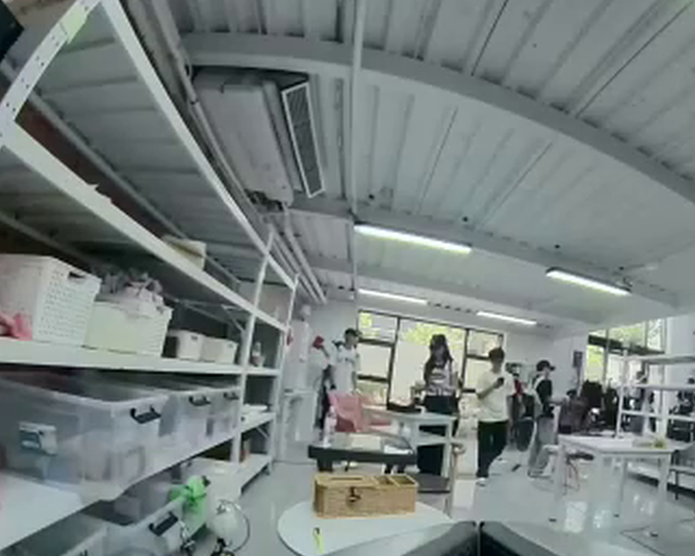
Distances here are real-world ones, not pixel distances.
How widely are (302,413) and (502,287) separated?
3.787 metres

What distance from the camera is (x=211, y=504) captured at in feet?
5.000

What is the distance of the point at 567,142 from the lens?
178.0cm

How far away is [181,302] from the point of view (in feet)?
8.290

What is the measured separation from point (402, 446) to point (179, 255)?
157.8cm

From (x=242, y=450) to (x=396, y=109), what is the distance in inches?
118.14

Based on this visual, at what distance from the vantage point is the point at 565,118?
70.36 inches

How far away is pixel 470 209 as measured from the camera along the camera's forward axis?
3342 millimetres

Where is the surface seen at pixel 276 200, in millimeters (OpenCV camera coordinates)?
(-724, -781, 3613)

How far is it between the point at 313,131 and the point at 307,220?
6.639 ft

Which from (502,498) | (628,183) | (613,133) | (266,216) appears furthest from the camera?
(266,216)

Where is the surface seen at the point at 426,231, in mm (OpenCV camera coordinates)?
(843, -536, 3671)

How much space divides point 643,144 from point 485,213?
172.5 centimetres

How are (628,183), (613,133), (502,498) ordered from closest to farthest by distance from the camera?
(613,133) < (628,183) < (502,498)

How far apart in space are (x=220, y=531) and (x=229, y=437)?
2.585 feet

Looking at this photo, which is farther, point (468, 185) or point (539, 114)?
point (468, 185)

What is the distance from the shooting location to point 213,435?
6.070ft

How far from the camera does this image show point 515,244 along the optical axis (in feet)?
11.798

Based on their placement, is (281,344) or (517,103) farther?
(281,344)

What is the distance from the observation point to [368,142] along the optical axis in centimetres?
284.4

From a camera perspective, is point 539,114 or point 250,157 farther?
point 250,157

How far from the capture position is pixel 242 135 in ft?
8.389

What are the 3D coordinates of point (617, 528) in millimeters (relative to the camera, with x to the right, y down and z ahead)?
(2068, 2013, 1518)
